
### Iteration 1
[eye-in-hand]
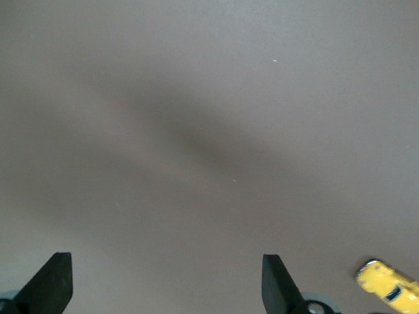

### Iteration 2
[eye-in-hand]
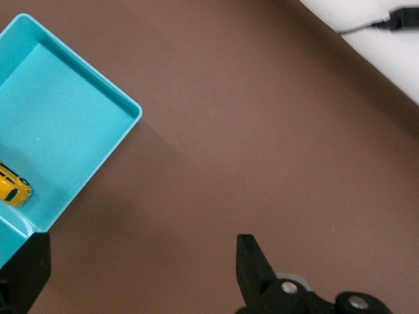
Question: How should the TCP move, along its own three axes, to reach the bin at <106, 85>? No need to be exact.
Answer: Travel 9 cm left, 9 cm up and 37 cm forward.

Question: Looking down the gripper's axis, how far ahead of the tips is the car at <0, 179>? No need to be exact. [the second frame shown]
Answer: That'd be 34 cm.

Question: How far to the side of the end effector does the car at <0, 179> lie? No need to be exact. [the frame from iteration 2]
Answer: About 26 cm left, I think.

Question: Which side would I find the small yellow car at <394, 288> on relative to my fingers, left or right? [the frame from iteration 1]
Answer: Right, as far as I can tell.

